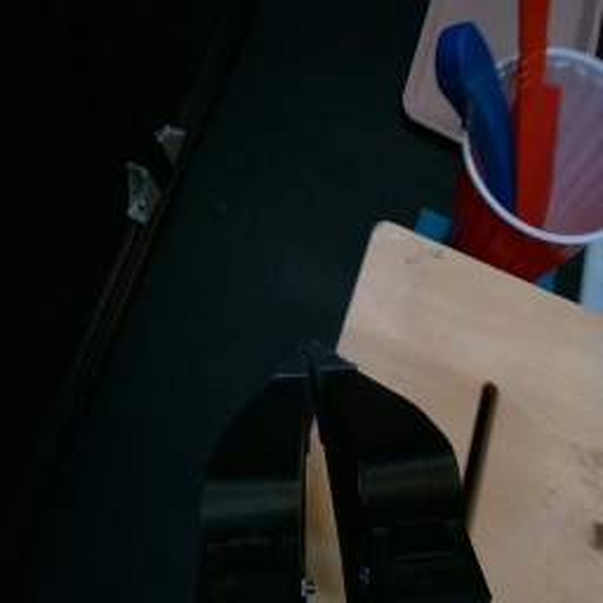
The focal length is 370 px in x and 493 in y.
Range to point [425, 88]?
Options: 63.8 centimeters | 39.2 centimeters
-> 39.2 centimeters
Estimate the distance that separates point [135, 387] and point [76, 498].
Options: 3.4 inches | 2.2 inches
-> 3.4 inches
